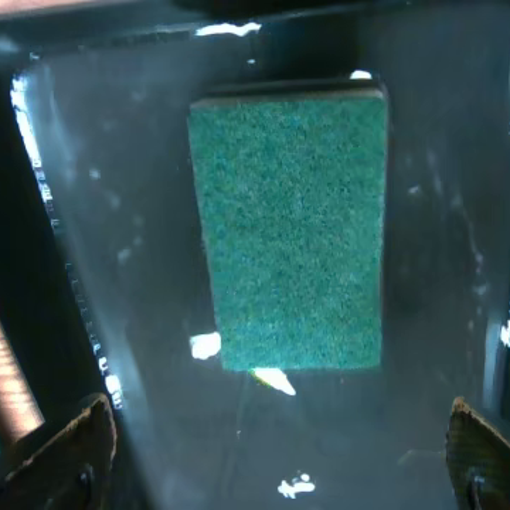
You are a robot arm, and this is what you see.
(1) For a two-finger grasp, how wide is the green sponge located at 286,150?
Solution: 5.3 centimeters
